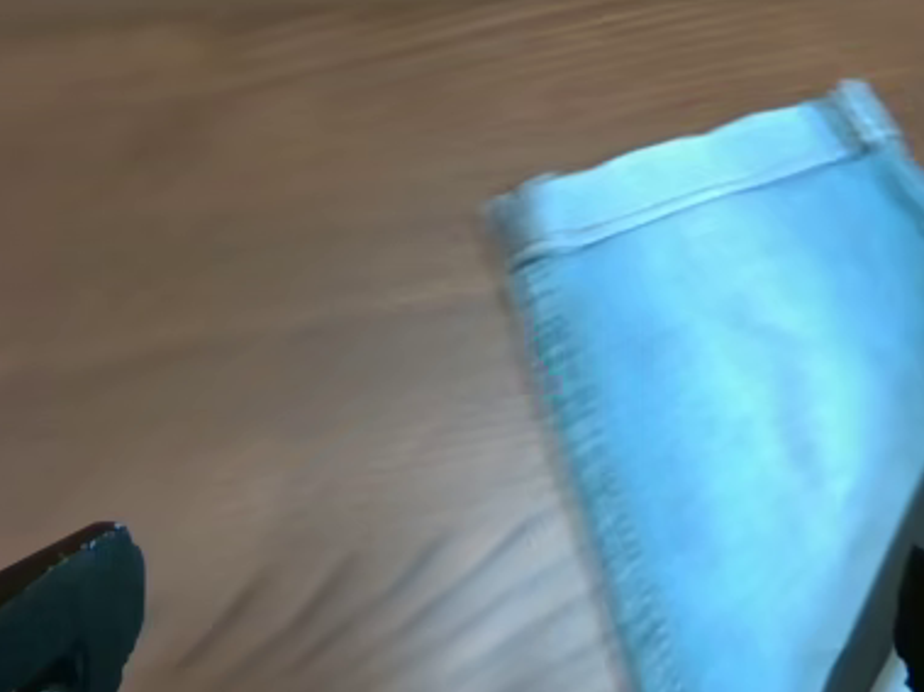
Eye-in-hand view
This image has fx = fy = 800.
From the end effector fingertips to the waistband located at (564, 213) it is twenty-six centimetres.
